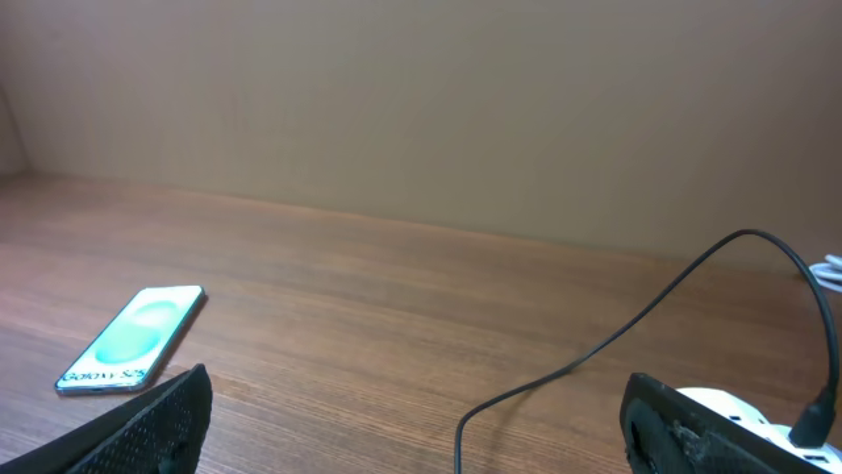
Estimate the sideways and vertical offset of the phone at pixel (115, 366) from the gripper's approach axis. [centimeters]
25.1 centimeters to the left; 17.2 centimeters down
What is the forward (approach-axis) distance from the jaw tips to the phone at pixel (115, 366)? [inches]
7.8 inches
